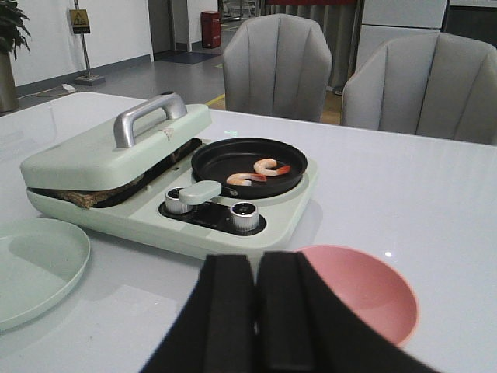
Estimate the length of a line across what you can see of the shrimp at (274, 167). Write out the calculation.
Actual size ≈ 5.2 cm
Edges: (254, 167), (290, 167)
Size in the image = 290 − 254 = 36 px
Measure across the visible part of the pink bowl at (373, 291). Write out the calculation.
Actual size ≈ 11.9 cm
Edges: (325, 245), (414, 328)
Size in the image = √((414 − 325)² + (328 − 245)²) = 122 px
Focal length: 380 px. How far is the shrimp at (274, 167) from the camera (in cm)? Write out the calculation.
Depth = focal length × actual size / size in the image = 380 × 5.2 / 36 = 54.9 cm
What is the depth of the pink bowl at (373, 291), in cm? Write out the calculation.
Depth = focal length × actual size / size in the image = 380 × 11.9 / 122 = 37.1 cm
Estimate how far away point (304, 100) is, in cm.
175.6
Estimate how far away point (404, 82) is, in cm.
124.1
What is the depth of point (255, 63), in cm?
177.4
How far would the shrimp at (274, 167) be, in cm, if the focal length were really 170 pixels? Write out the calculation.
Depth = focal length × actual size / size in the image = 170 × 5.2 / 36 = 24.6 cm
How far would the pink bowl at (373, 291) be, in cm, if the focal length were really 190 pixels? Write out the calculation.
Depth = focal length × actual size / size in the image = 190 × 11.9 / 122 = 18.5 cm
